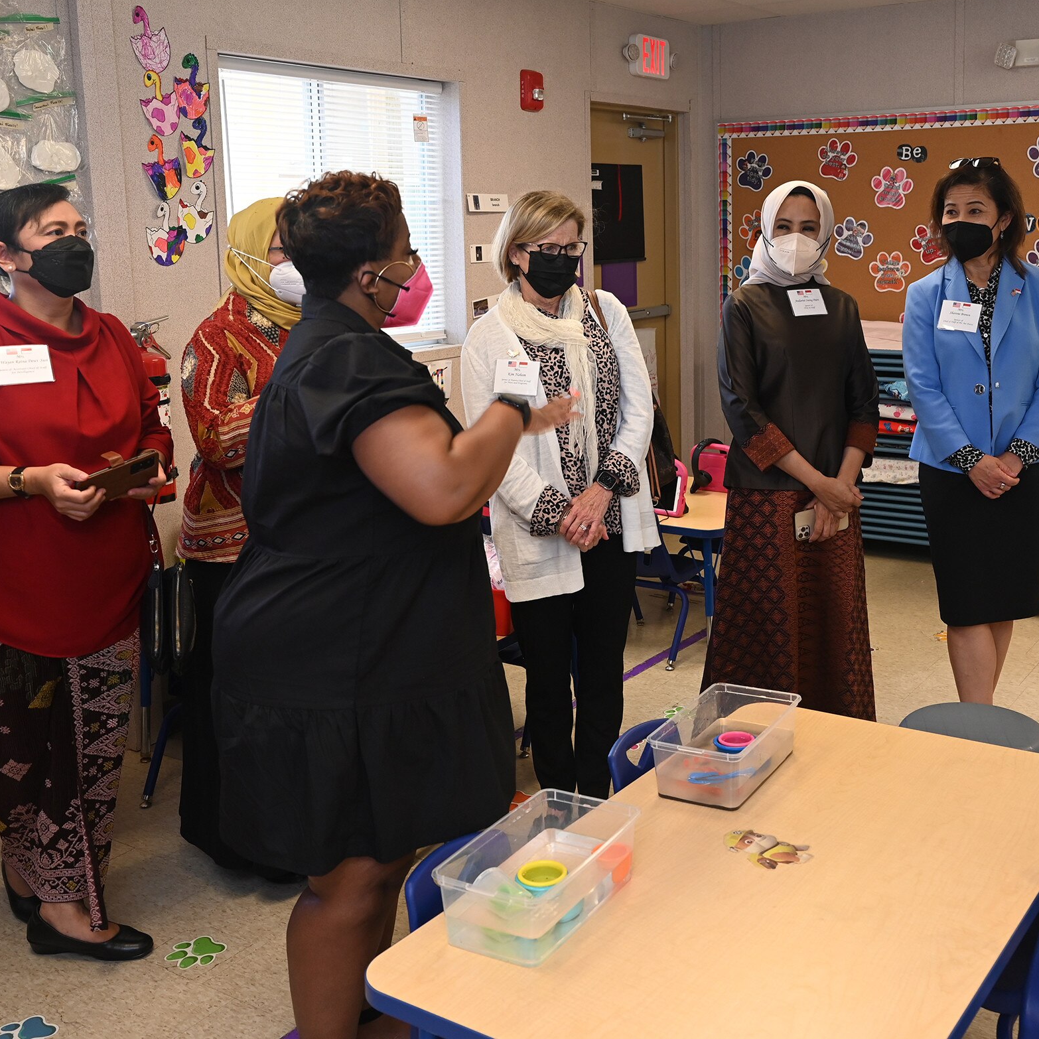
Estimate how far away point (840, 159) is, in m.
6.637
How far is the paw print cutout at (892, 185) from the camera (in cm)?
647.7
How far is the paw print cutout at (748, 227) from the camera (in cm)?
709.8
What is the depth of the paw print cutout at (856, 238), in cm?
664.1
